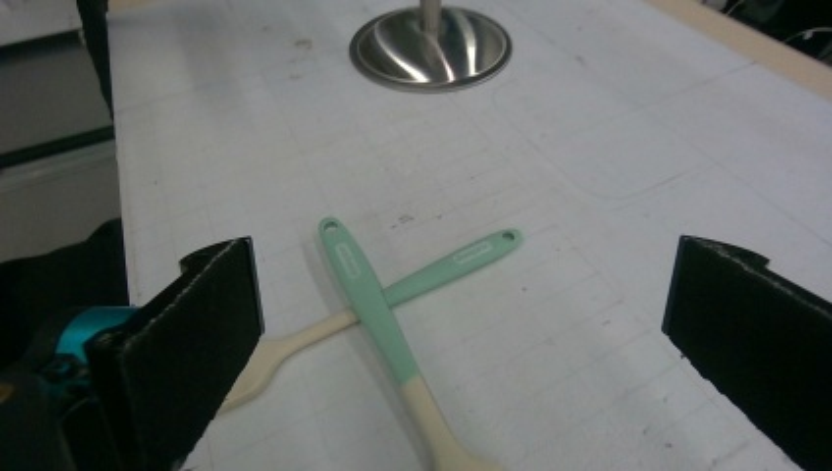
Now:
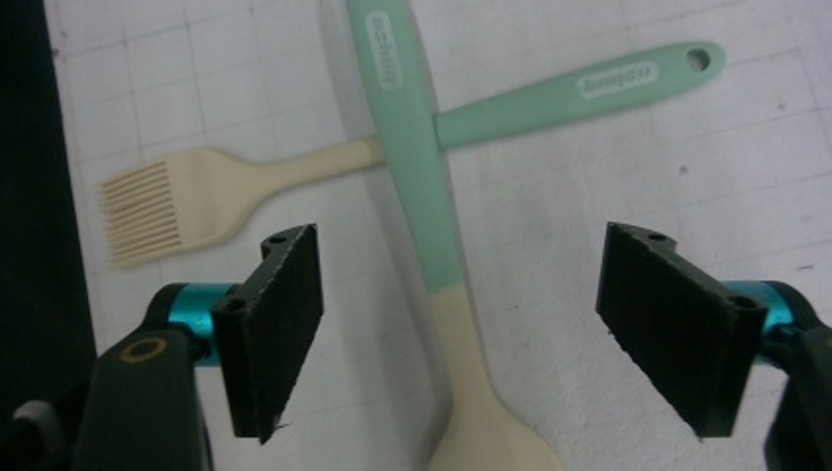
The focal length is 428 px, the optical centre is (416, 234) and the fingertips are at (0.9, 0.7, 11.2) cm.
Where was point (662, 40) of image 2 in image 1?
[489, 232]
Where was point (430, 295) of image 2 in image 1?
[401, 386]
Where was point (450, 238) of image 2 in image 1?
[405, 350]
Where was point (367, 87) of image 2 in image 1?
[341, 281]
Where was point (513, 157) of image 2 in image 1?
[431, 303]
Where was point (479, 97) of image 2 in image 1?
[404, 277]
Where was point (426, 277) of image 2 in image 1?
[396, 377]
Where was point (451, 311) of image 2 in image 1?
[417, 394]
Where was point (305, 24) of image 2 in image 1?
[296, 260]
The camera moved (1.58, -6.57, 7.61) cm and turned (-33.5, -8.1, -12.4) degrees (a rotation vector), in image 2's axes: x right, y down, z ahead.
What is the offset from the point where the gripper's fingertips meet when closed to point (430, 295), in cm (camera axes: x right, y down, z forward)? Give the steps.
In image 1: (401, 386)
Lens distortion: small
With the camera's turn undone = (401, 386) rotated by (33.5, 8.1, 12.4) degrees = (458, 129)
Disparity in y = 129 - 295 = -166 px
Pixels from centre = 129 - 234 = -105 px
Depth = (focal length × move down - pixels from centre × move ahead) / disparity = (428 × (-6.57) - (-105) × 7.61) / (-166) = (-2811.96 - (-799.05)) / (-166) = -2012.91 / (-166) = 12.1 cm
Right of the camera = (x - centre x) × depth / focal length = (430 - 416) × 12.1 / 428 = 0.4 cm
Down from the camera = (y - centre y) × depth / focal length = (295 - 234) × 12.1 / 428 = 1.7 cm
From the fingertips = (right, down, depth) - fingertips = (0.4, 1.7, 12.1) - (0.9, 0.7, 11.2) = (-0.5, 1.0, 0.9) cm
Between the fingers? maybe
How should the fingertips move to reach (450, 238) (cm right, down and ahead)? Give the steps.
In image 1: (405, 350)
Lens distortion: small
With the camera's turn undone = (405, 350) rotated by (33.5, 8.1, 12.4) degrees = (470, 95)
Disparity in y = 95 - 238 = -143 px
Pixels from centre = 95 - 234 = -139 px
Depth = (focal length × move down - pixels from centre × move ahead) / disparity = (428 × (-6.57) - (-139) × 7.61) / (-143) = (-2811.96 - (-1057.79)) / (-143) = -1754.17 / (-143) = 12.3 cm
Right of the camera = (x - centre x) × depth / focal length = (450 - 416) × 12.3 / 428 = 1.0 cm
Down from the camera = (y - centre y) × depth / focal length = (238 - 234) × 12.3 / 428 = 0.1 cm
From the fingertips = (right, down, depth) - fingertips = (1.0, 0.1, 12.3) - (0.9, 0.7, 11.2) = (0.1, -0.6, 1.1) cm
Between the fingers? maybe
